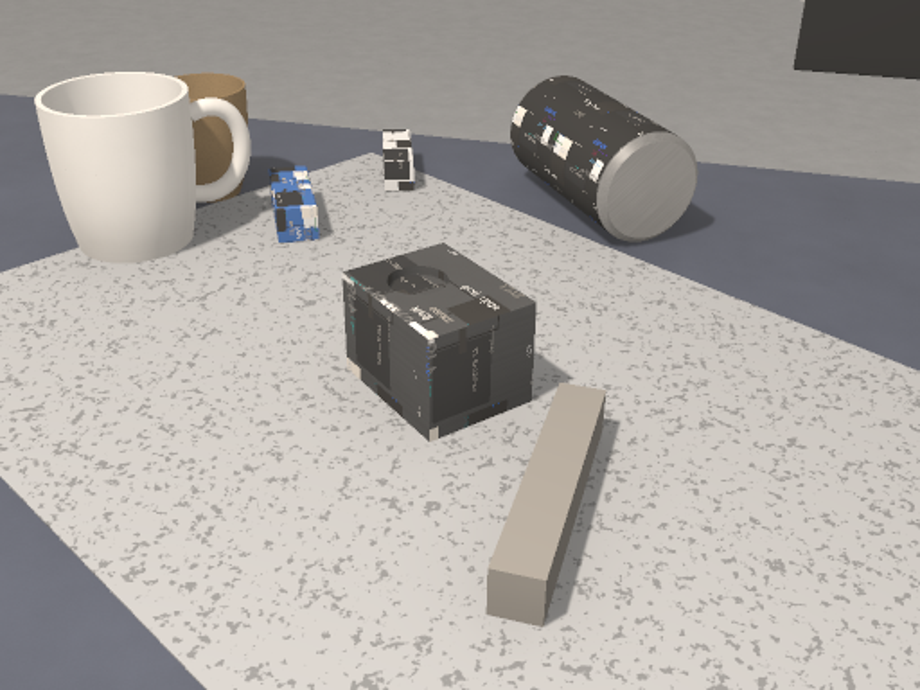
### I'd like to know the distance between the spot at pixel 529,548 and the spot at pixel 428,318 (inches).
About 4.5 inches.

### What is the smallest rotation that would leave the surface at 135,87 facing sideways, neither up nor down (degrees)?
About 0 deg.

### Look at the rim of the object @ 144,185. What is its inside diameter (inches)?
About 2.9 inches.

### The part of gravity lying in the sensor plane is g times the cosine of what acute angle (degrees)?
About 31 deg.

